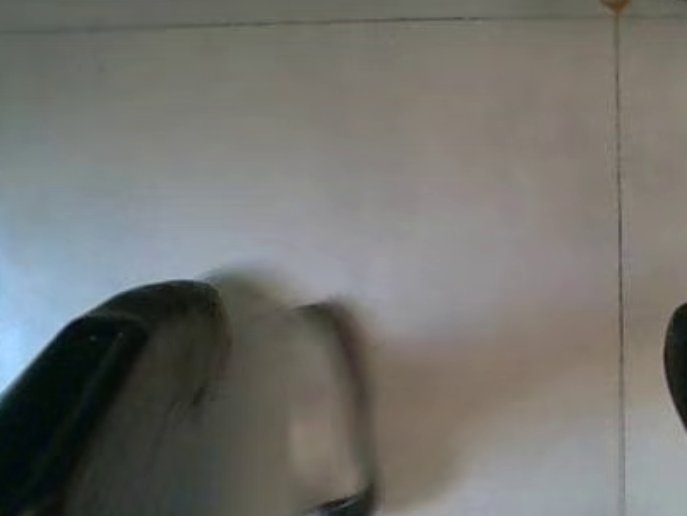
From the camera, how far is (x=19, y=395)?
67 mm

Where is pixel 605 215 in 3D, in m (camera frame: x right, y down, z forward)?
(0.233, -0.038, 0.602)

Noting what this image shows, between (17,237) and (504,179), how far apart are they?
438 millimetres

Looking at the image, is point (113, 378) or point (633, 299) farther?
point (633, 299)

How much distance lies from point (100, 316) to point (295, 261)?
21.39 inches

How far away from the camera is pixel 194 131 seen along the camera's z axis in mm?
621

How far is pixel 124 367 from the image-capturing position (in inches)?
2.82

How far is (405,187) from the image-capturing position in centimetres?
61.2

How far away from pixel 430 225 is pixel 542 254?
0.337 ft

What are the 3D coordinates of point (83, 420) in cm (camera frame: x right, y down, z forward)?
(-2.4, 1.5, 6.5)

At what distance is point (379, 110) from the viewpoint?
0.61 metres

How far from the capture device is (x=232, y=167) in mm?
621

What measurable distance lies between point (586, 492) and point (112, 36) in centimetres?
58.8

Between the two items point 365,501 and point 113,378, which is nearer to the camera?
point 113,378

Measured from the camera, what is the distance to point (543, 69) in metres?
0.60

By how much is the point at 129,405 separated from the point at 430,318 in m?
0.56

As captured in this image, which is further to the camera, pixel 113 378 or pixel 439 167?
pixel 439 167

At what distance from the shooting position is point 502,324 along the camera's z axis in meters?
0.61

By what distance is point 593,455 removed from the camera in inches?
24.18

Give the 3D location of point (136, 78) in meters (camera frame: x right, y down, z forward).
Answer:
(-0.182, -0.159, 0.622)

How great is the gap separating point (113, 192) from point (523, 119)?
1.212 feet
